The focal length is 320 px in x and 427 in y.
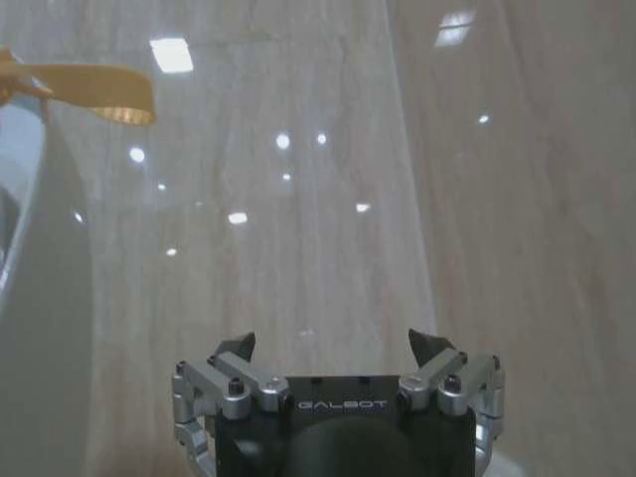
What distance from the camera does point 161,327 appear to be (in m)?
0.48

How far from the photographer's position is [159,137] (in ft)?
1.76

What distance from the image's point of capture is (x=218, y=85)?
555 mm

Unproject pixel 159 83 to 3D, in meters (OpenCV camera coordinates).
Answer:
(-0.278, -0.207, 0.548)

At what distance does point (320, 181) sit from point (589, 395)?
1.348 ft

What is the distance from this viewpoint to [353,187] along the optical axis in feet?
1.80

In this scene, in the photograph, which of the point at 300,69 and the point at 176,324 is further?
the point at 300,69

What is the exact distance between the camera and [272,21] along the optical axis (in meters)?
0.58

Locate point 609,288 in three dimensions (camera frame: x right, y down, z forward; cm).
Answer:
(17.0, 2.0, 18.7)

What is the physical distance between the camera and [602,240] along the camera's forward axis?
0.623 feet

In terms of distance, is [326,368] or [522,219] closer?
[522,219]

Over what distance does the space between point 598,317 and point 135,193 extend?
1.931ft

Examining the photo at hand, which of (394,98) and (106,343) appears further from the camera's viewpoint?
(394,98)

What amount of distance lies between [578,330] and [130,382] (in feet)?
1.75

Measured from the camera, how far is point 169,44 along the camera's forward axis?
1.844 feet

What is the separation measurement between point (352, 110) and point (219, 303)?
0.33 metres

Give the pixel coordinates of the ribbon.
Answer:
[104,89]

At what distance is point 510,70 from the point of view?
0.888 ft
